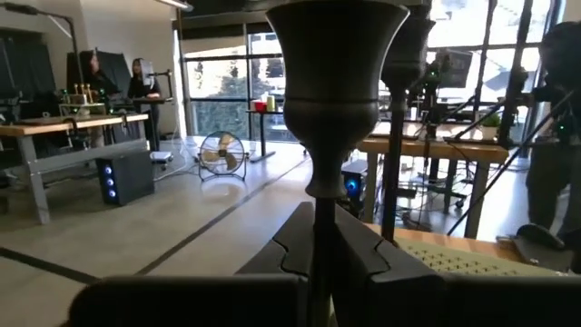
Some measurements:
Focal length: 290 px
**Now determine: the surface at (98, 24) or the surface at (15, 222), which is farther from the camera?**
the surface at (98, 24)

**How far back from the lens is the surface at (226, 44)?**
4.84m

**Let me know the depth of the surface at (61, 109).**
3.06m

